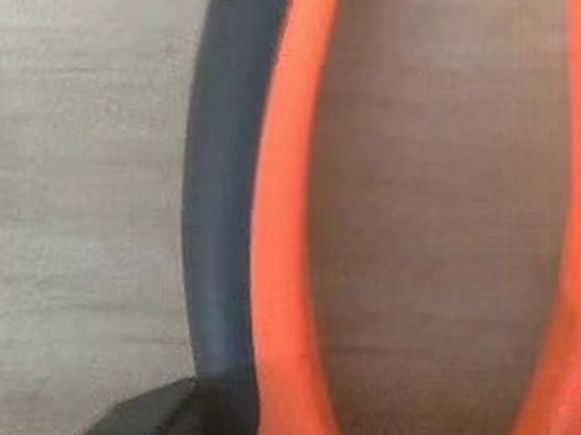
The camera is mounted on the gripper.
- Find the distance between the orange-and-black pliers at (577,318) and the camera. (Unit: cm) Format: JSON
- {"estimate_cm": 8.3}
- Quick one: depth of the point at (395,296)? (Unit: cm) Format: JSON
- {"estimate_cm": 9.9}
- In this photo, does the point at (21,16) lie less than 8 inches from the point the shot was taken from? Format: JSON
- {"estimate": true}
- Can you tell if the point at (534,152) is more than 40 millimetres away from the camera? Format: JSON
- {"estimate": true}
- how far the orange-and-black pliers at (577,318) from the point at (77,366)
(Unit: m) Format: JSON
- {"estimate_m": 0.059}
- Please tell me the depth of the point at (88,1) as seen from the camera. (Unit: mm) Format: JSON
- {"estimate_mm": 104}
